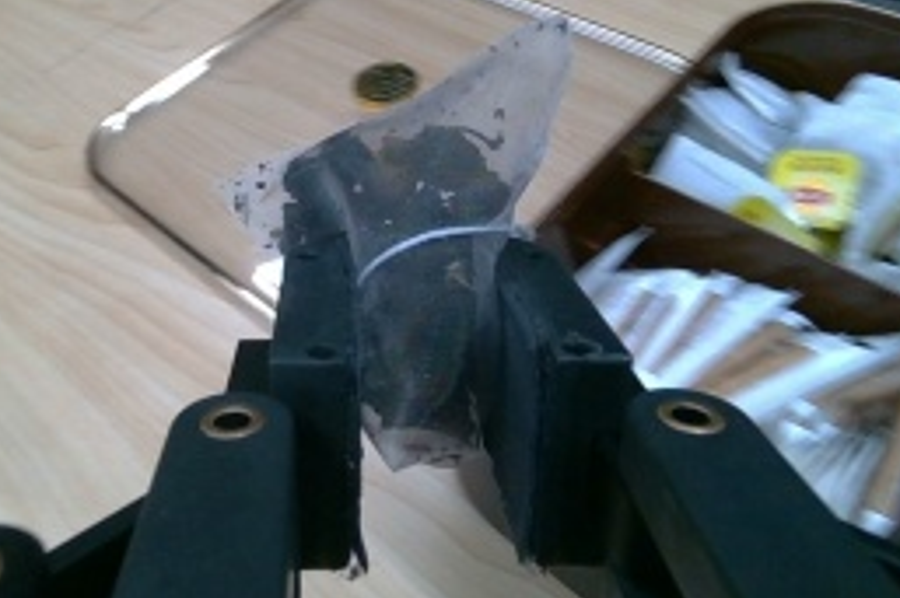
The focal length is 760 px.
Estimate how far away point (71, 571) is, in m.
0.063
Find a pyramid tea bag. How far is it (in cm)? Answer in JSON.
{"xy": [418, 232], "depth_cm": 10.1}
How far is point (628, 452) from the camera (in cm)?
7.1
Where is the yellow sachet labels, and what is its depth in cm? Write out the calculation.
Position in the image: (817, 183)
Edge pixels: (770, 162), (854, 204)
Apparent span = sqrt((854 - 770)**2 + (204 - 162)**2) = 94 px
Real span ~ 3.2 cm
Distance = focal length * real span / apparent span = 760 * 3.2 / 94 = 25.9 cm
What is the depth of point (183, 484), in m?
0.062
